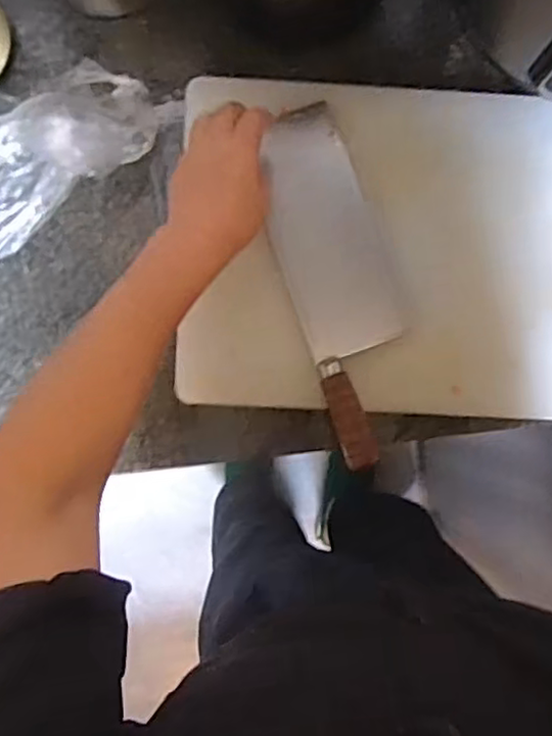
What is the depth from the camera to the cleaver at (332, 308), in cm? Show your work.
Edges: (269, 129), (378, 457)
Real span parallel to the image plane ≈ 32.2 cm
Span in the image = √((378 - 269)² + (457 - 129)²) = 346 px
Focal length ≈ 670 px
Depth = focal length · real span / span in the image = 670 · 32.2 / 346 = 62.4 cm
